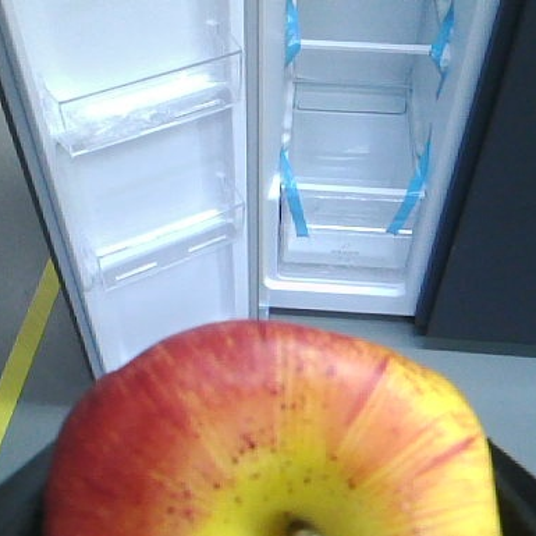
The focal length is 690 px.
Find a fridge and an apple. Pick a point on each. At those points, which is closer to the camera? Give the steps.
Fridge: at (348, 139), depth ≈ 160.1 cm
Apple: at (274, 501), depth ≈ 9.0 cm
Comparison: 9.0 < 160.1
Closer: apple
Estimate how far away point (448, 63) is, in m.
1.230
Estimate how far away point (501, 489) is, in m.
0.095
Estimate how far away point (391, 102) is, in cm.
164.0
